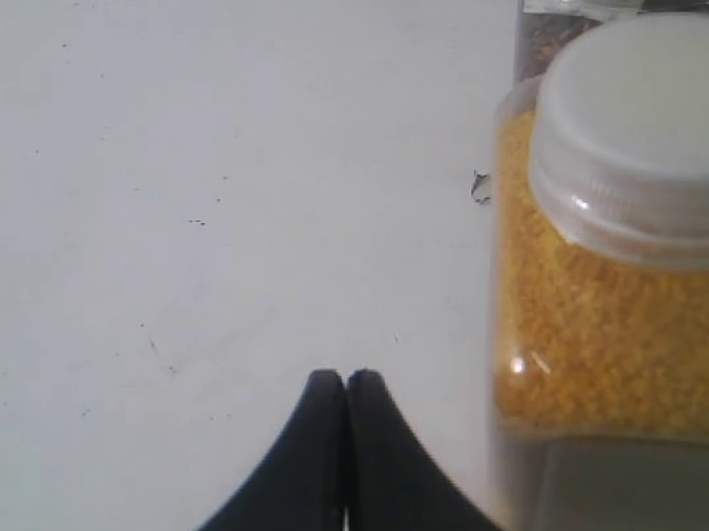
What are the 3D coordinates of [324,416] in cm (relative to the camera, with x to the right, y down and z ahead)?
(-0.4, 2.2, 9.7)

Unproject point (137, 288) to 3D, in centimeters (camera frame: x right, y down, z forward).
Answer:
(-9.8, 1.0, 29.5)

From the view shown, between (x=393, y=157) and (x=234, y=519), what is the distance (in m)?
0.27

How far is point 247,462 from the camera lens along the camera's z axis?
236mm

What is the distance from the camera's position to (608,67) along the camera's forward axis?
0.10 metres

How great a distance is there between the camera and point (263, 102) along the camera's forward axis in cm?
36.9

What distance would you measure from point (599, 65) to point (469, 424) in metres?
0.16

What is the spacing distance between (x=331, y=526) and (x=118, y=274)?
25.4cm

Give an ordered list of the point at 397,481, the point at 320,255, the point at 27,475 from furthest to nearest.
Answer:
the point at 320,255, the point at 27,475, the point at 397,481

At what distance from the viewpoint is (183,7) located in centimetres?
45.2

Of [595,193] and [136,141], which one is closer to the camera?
[595,193]

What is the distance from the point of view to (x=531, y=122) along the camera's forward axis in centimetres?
13.8

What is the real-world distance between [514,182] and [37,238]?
271 mm

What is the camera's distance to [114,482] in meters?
0.24

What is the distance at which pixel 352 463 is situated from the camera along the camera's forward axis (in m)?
0.09

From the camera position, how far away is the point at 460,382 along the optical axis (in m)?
0.24

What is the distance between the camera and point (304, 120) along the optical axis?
0.35m

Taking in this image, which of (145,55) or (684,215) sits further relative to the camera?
(145,55)

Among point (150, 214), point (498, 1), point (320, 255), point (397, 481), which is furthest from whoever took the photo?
point (498, 1)

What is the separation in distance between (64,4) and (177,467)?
39.3 centimetres

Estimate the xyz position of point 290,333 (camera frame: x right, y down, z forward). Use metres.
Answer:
(-0.026, 0.028, 0.267)

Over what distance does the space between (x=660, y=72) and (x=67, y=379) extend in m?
0.25

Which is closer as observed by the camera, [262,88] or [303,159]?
[303,159]
